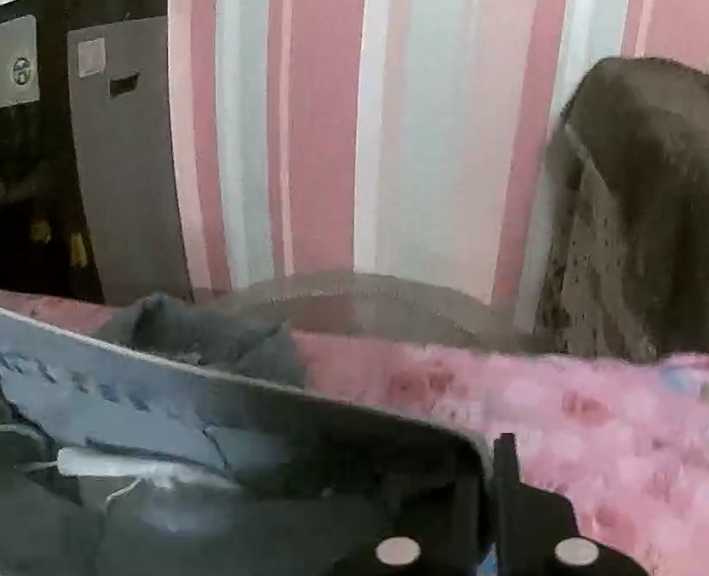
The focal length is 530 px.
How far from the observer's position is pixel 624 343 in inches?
18.98

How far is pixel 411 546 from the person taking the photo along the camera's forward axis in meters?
0.075

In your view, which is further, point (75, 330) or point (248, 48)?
point (248, 48)

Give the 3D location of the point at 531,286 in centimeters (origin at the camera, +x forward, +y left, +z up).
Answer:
(85.7, -29.8, 0.3)

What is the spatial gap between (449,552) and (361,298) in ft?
2.601

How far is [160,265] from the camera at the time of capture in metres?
0.874

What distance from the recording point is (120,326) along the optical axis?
1.184 ft

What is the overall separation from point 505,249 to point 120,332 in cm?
63.8

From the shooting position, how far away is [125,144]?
71.0 centimetres

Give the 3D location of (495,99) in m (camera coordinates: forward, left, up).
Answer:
(0.714, -0.195, 0.278)

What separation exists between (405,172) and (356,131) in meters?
0.101

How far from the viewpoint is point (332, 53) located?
73.1cm

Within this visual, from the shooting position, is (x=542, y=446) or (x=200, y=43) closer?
(x=542, y=446)

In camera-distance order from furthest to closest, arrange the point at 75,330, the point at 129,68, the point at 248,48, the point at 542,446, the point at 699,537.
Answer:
the point at 248,48, the point at 129,68, the point at 75,330, the point at 542,446, the point at 699,537

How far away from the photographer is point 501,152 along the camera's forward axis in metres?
0.753

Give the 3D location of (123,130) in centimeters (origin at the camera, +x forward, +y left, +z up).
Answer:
(69.9, 34.8, 22.5)

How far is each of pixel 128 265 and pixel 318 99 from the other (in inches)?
15.01

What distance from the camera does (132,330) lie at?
1.199 feet

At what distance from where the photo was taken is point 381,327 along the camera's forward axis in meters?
0.833

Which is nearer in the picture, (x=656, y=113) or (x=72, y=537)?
(x=72, y=537)

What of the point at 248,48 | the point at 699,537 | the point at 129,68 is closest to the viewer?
the point at 699,537

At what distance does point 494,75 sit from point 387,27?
17.0cm

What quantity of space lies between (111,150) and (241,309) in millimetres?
314
